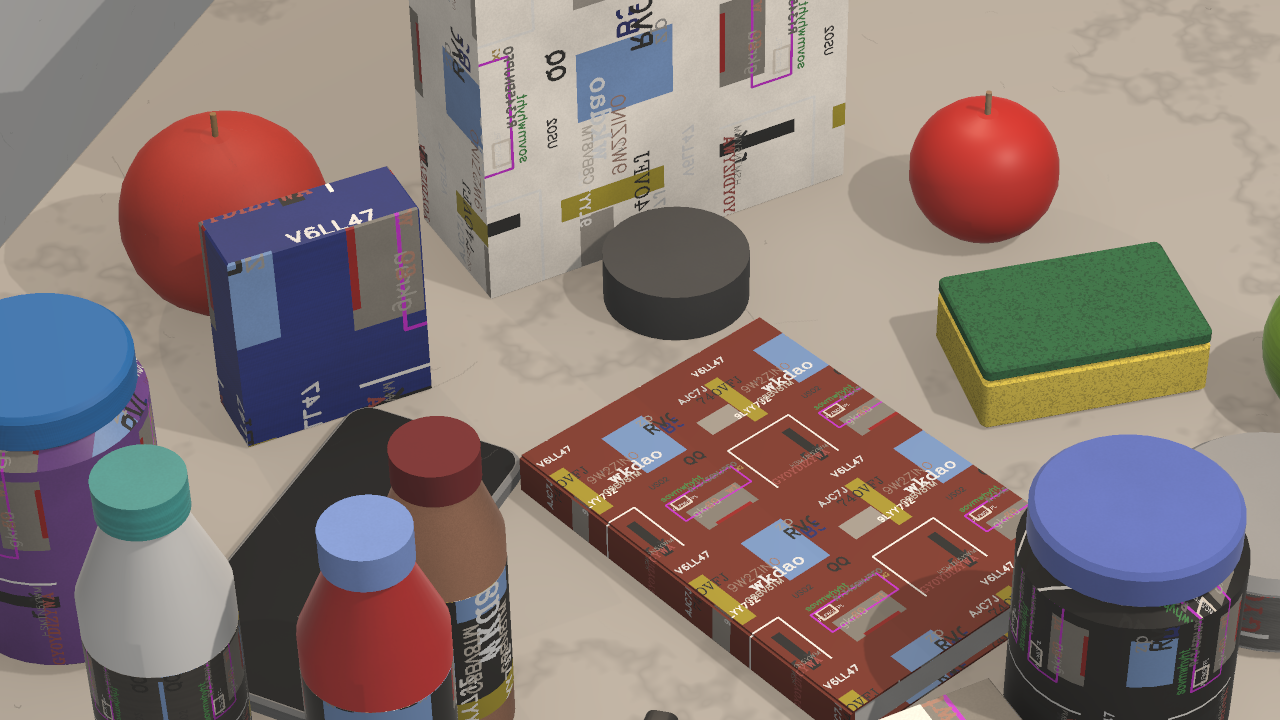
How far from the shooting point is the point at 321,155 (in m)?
1.40

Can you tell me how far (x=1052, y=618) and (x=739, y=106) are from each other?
32.4 centimetres

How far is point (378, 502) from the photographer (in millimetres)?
1031

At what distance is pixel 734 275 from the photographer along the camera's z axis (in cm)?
130.1

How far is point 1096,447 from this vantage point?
43.61 inches

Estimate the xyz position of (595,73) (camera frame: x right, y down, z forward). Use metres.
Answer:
(-0.017, -0.110, 1.285)

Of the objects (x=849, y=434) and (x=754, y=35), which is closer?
(x=849, y=434)

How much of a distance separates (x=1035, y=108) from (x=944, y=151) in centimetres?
11.5

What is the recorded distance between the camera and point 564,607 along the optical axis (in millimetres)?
1192

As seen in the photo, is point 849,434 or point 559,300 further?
point 559,300

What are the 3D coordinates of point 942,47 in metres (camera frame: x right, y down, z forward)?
(0.132, -0.136, 1.456)

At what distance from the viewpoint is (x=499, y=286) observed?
4.344 ft

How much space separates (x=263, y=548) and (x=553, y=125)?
20.6cm

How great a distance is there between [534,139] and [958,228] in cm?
17.5

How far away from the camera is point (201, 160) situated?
1.28 metres

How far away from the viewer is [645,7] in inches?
50.33

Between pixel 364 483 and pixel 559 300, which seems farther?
pixel 559 300
